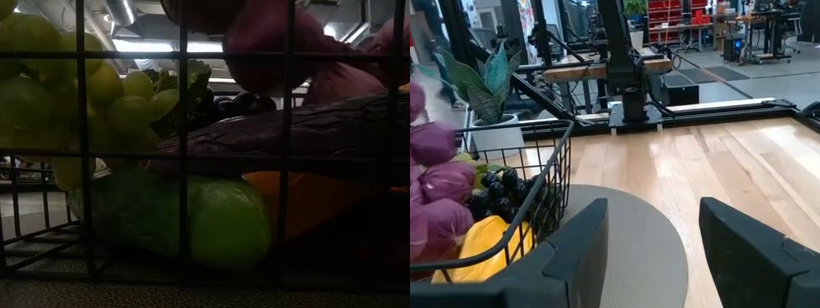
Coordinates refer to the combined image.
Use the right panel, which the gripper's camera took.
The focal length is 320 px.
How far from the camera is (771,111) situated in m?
0.754

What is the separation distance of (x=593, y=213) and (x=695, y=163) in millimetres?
507

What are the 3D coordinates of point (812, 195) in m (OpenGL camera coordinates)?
(0.278, -0.058, -0.426)

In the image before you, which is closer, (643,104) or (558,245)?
(558,245)

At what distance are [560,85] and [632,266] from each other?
2032mm

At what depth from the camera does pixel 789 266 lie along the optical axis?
2.35 inches

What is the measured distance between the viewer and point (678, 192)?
480mm

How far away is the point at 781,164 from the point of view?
1.719ft

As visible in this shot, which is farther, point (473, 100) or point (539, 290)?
point (473, 100)

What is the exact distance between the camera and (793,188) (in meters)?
0.449

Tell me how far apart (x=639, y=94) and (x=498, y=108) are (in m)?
0.315

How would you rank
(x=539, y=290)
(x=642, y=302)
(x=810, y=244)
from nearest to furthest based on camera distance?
1. (x=539, y=290)
2. (x=642, y=302)
3. (x=810, y=244)

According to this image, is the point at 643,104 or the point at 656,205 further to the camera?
the point at 643,104

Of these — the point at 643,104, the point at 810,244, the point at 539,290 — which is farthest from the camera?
the point at 643,104

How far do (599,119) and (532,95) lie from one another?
0.176 m

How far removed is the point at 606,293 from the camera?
1.010 feet

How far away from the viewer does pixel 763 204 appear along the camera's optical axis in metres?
0.421

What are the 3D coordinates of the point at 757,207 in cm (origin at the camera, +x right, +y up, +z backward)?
(19.2, -7.3, -41.3)

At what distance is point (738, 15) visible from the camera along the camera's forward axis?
5088 mm

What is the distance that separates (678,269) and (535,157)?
452 mm

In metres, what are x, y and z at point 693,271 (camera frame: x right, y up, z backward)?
(0.082, -0.121, -0.322)

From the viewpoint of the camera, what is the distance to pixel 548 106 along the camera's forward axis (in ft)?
2.559

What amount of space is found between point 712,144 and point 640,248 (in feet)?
1.157
